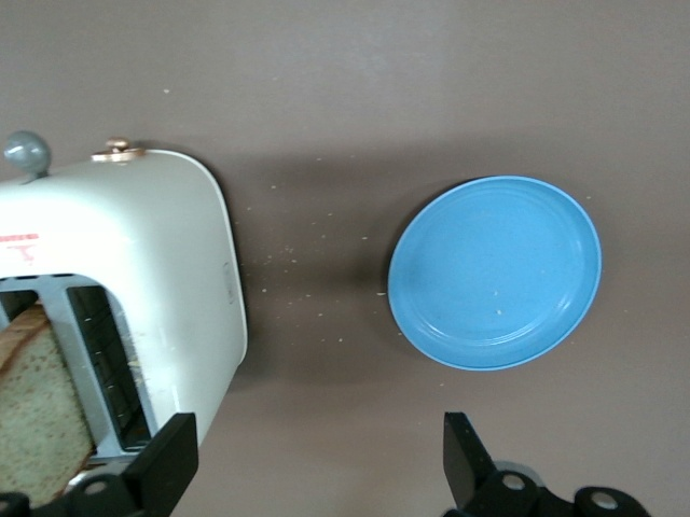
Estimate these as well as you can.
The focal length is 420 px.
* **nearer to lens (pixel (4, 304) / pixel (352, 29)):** pixel (4, 304)
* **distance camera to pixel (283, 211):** 39 centimetres
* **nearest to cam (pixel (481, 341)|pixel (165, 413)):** pixel (165, 413)
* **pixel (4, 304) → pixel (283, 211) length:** 22 centimetres
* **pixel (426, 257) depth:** 40 centimetres
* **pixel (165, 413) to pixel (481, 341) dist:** 30 centimetres
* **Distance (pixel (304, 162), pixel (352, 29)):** 11 centimetres
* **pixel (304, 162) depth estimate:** 38 centimetres
